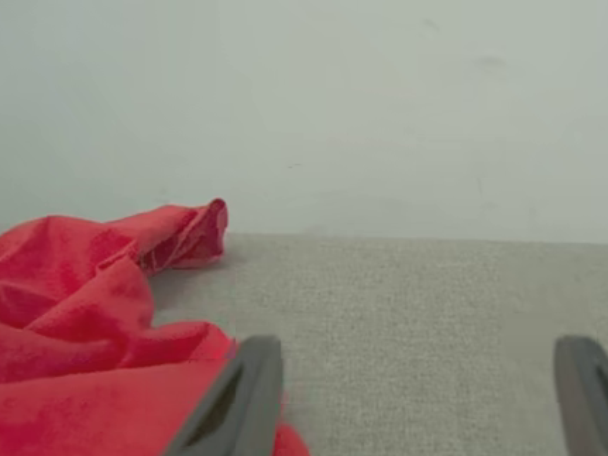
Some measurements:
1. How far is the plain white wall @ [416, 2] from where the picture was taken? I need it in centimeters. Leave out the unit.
54.1
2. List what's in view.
A red cloth, a grey surface, a pale wall and two dark gripper fingers.
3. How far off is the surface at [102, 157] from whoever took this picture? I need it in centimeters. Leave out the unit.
61.9
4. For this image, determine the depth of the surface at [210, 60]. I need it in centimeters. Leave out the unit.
57.6
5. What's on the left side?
A crumpled red cloth
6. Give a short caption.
Gripper beside rumpled red fabric
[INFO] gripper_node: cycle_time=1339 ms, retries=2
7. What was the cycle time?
1339 ms
